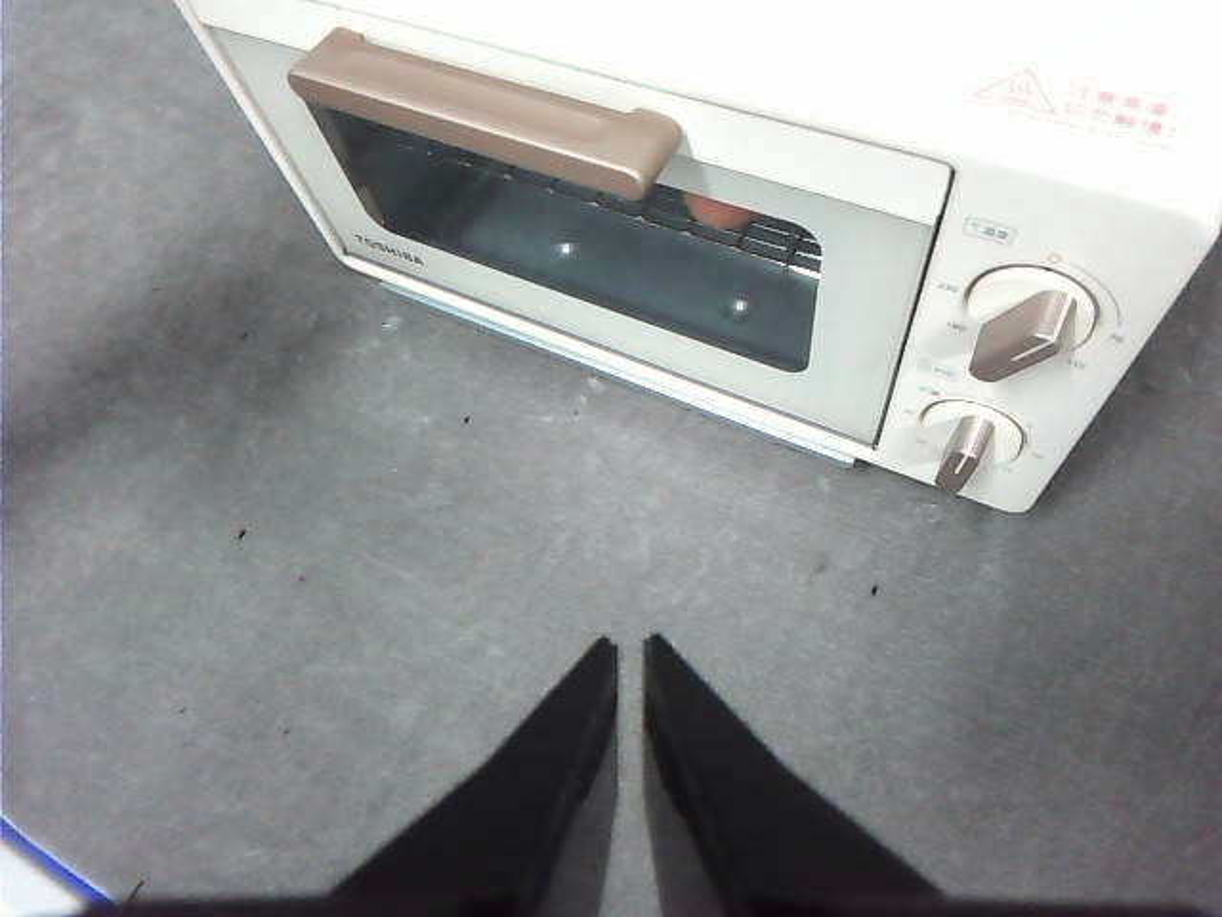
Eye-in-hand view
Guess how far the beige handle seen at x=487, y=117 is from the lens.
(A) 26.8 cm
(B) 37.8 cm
A
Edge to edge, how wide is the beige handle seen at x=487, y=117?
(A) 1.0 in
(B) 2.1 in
A
